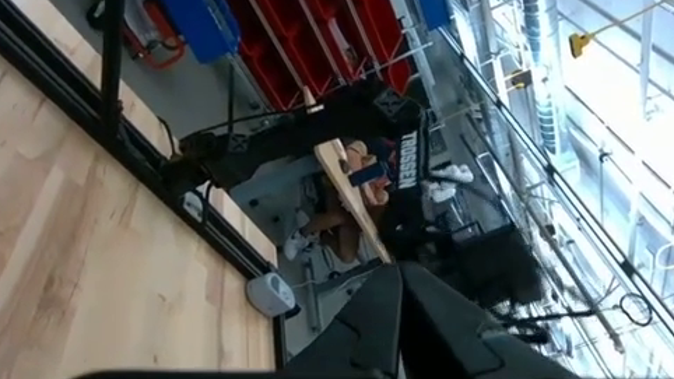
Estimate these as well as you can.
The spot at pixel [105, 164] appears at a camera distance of 0.666 metres.
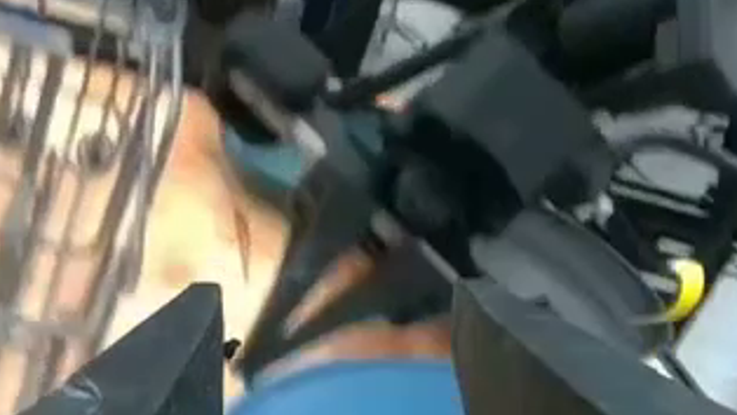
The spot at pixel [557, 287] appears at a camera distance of 0.579 metres.
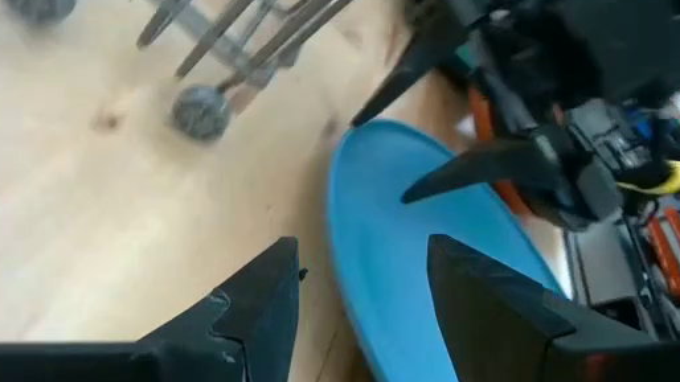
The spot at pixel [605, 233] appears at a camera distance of 3.224 metres.
